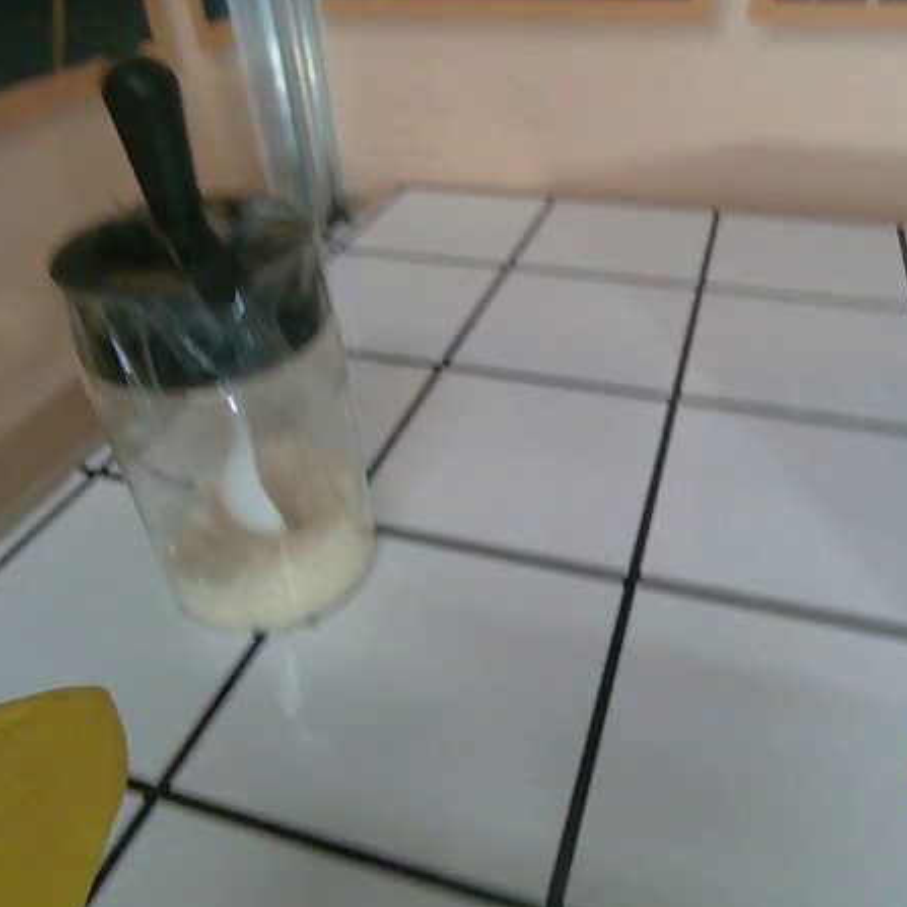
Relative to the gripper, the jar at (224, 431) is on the left.
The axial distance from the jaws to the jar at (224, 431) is 4.1 inches.
